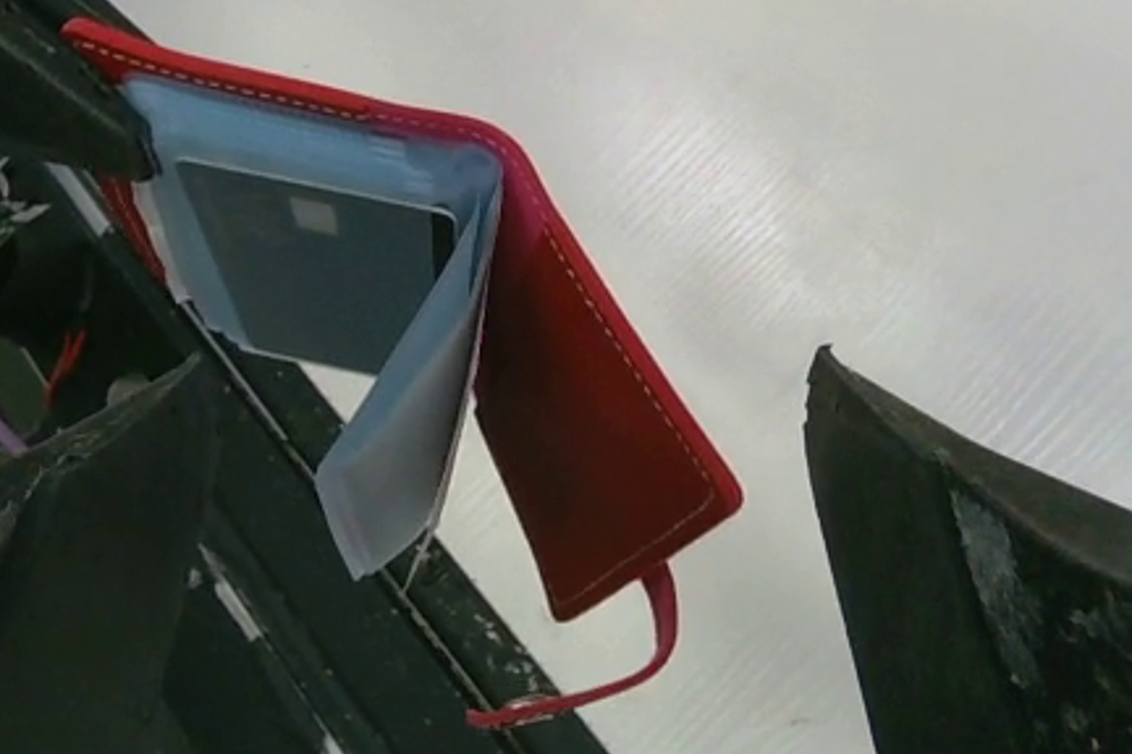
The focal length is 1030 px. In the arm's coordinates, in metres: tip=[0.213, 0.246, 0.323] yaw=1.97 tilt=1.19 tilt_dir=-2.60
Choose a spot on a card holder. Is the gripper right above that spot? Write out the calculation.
Card holder: at (614, 480)
Spot straight below the gripper: (581, 418)
Offset right in the image ≈ 0.004 m
Offset up in the image ≈ -0.010 m
Image right, in the arm's axes = (cos(yaw), sin(yaw)) = (cos(1.97), sin(1.97)) = (-0.389, 0.921)
Image up, in the arm's axes = (-sin(yaw), cos(yaw)) = (-0.921, -0.389)
Move = offset right × image right + offset up × image up = 0.004 × (-0.389, 0.921) + (-0.010) × (-0.921, -0.389) = (0.008, 0.008) m
Target = tip + move = (0.213, 0.246) + (0.008, 0.008) = (0.221, 0.254) m
Distance to move = √(0.008² + 0.008²) = 0.011 m
Lined up (within 0.02 m)? 0.011 < 0.02, so yes
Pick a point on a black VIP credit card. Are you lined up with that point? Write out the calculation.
Black VIP credit card: at (328, 270)
Spot straight below the gripper: (581, 418)
Offset right in the image ≈ -0.053 m
Offset up in the image ≈ 0.033 m
Image right, in the arm's axes = (cos(yaw), sin(yaw)) = (cos(1.97), sin(1.97)) = (-0.389, 0.921)
Image up, in the arm's axes = (-sin(yaw), cos(yaw)) = (-0.921, -0.389)
Move = offset right × image right + offset up × image up = -0.053 × (-0.389, 0.921) + 0.033 × (-0.921, -0.389) = (-0.010, -0.062) m
Target = tip + move = (0.213, 0.246) + (-0.010, -0.062) = (0.203, 0.184) m
Distance to move = √((-0.010)² + (-0.062)²) = 0.063 m
Lined up (within 0.02 m)? 0.063 ≥ 0.02, so no
